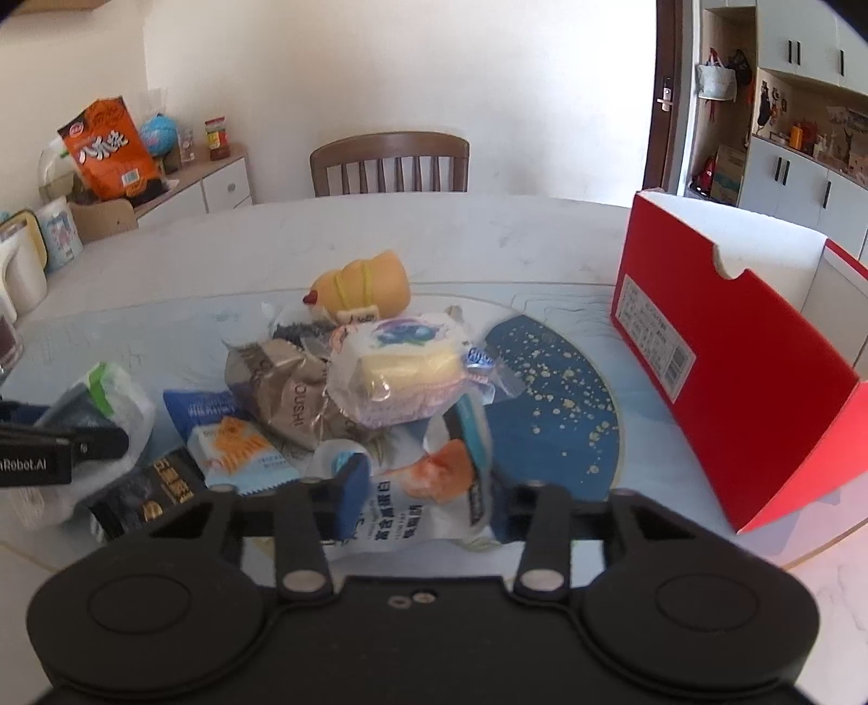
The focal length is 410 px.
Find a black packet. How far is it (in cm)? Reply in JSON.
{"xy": [142, 495], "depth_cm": 14.6}
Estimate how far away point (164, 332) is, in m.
0.308
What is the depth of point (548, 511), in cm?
8.0
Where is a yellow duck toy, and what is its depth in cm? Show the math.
Position in the image: (369, 289)
Endpoints: (315, 306), (407, 278)
Size in the image = sqrt((407 - 315)**2 + (306 - 278)**2) = 96 px
Physical size ~ 6.7 cm
Depth = focal length * physical size / size in the image = 410 * 6.7 / 96 = 28.6 cm
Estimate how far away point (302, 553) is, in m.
0.063
